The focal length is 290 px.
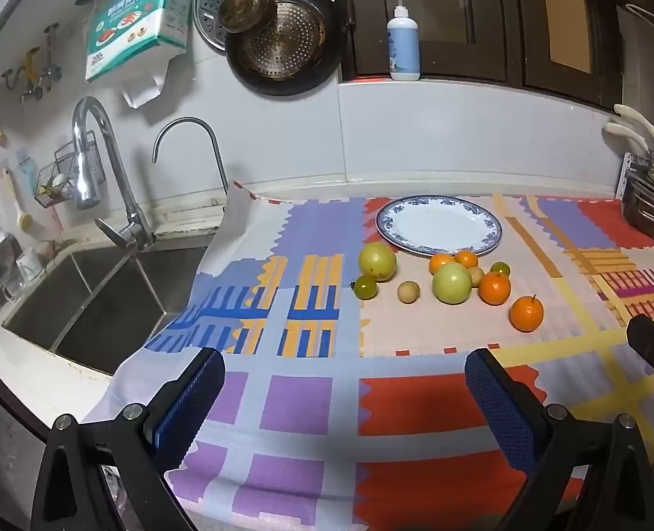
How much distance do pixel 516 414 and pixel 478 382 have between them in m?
0.029

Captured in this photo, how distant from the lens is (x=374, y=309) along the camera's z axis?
0.339 meters

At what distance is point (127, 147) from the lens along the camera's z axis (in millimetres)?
571

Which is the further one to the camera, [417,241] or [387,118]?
[387,118]

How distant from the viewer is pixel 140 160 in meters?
0.592

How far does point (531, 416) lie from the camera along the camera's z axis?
57 mm

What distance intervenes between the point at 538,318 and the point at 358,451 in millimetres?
233

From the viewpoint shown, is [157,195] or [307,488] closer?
[307,488]

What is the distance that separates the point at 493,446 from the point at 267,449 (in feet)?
0.628

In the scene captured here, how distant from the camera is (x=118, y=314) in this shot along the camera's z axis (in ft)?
1.485

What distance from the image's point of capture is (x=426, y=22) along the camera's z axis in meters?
0.429

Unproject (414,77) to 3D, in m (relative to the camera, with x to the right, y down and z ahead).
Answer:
(0.161, -0.359, 0.454)

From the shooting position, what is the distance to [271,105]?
505 mm

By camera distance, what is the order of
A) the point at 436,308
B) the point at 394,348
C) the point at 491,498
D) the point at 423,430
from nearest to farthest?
the point at 491,498, the point at 423,430, the point at 394,348, the point at 436,308

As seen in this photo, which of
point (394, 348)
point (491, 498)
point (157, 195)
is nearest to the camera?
point (491, 498)

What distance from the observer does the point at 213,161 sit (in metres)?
0.585

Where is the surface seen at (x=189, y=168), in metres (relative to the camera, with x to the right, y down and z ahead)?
(-0.323, -0.224, 0.600)

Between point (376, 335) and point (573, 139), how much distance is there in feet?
2.057

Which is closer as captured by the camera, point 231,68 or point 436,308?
point 436,308

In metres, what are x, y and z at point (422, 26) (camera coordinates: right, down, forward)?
(0.191, -0.505, 0.435)

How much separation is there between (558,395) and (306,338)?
10.88 inches

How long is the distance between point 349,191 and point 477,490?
0.544 metres

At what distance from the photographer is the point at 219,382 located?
0.323ft
